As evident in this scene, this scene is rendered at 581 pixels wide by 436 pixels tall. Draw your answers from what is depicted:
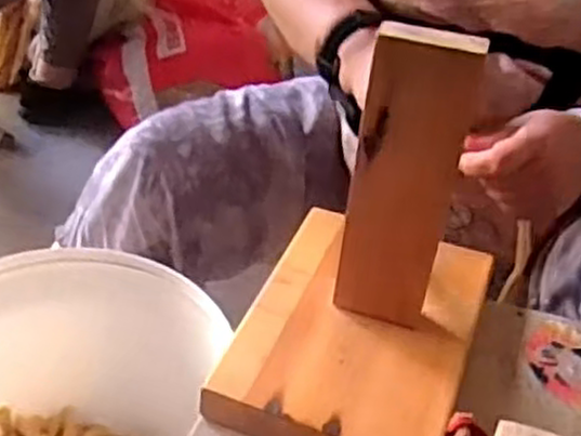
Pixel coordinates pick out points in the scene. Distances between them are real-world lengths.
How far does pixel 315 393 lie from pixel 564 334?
0.668 ft

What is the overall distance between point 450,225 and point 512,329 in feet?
0.85

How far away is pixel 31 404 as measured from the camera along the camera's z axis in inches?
33.47

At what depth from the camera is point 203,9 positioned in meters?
1.52

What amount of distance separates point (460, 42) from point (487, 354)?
8.94 inches

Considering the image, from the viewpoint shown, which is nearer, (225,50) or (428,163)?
(428,163)

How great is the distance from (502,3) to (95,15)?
38.29 inches

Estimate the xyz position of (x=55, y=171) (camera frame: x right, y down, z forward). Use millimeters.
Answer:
(-456, -91, 1565)

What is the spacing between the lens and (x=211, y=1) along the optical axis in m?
1.62

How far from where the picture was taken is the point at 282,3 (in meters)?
0.83

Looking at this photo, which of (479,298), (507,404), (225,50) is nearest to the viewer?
(507,404)

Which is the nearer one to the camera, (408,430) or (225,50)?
(408,430)

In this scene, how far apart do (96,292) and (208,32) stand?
2.680ft

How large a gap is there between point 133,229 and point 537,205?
0.39m

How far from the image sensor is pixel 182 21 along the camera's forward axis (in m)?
1.50

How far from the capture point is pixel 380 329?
1.738ft

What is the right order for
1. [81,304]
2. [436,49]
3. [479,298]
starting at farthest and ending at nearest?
[81,304] > [479,298] > [436,49]

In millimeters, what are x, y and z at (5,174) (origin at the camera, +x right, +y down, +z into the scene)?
(-537, -82, 1513)

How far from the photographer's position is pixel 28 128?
1600 mm

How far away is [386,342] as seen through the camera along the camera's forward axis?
0.52 metres

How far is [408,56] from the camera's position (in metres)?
0.44

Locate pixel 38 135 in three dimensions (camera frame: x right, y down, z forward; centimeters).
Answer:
(-49.8, -16.3, 159.1)
